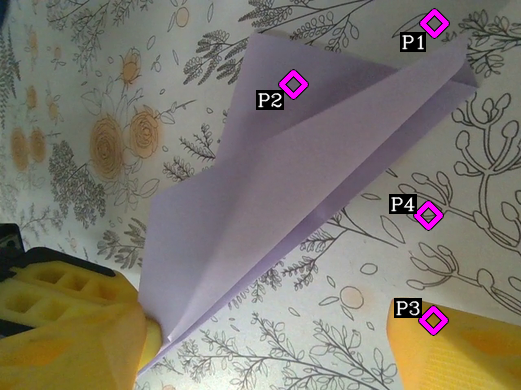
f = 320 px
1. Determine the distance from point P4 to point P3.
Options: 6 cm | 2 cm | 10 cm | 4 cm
4 cm
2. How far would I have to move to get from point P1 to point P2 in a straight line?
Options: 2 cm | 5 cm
5 cm
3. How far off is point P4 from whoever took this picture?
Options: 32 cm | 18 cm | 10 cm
10 cm
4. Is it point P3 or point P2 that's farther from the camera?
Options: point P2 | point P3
point P2
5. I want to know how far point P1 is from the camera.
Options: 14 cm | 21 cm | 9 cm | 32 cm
9 cm
